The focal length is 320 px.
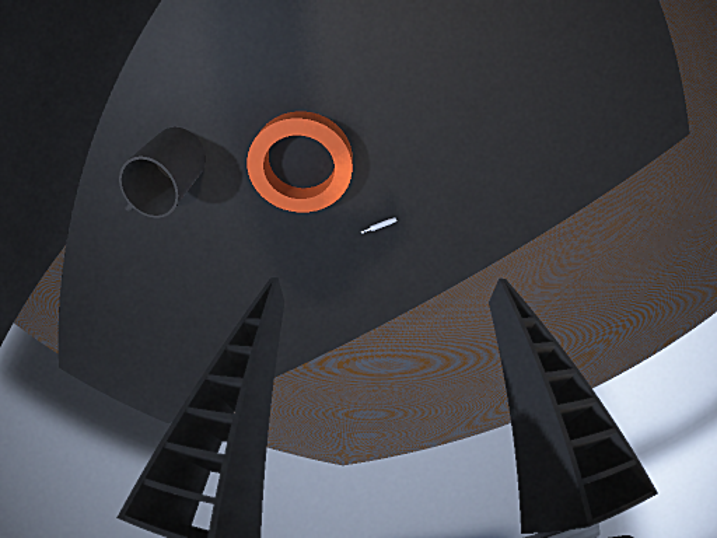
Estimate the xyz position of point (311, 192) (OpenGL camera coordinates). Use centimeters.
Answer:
(-5.3, 8.6, -35.5)

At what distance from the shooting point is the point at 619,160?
316 millimetres

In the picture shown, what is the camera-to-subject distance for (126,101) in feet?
0.88

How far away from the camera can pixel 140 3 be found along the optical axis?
44.7 cm

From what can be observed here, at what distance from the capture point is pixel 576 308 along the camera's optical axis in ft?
6.51

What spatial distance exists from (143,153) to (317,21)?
0.676ft

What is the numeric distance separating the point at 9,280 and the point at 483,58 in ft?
4.36

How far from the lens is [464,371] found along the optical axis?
2558 mm

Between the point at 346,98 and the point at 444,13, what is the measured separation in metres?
0.13

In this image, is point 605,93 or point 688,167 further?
point 688,167

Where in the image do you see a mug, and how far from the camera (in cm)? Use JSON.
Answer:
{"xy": [153, 182], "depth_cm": 31.8}

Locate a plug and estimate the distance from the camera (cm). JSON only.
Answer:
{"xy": [380, 224], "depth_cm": 39.6}

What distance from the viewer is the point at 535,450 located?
0.08 metres

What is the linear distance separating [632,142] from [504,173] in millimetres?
202

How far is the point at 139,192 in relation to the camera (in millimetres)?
295

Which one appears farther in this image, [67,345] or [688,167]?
[688,167]

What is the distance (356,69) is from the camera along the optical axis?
0.883 ft

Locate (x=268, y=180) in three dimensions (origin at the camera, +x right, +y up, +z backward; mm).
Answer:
(-98, 97, -332)

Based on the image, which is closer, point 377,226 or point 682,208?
point 377,226
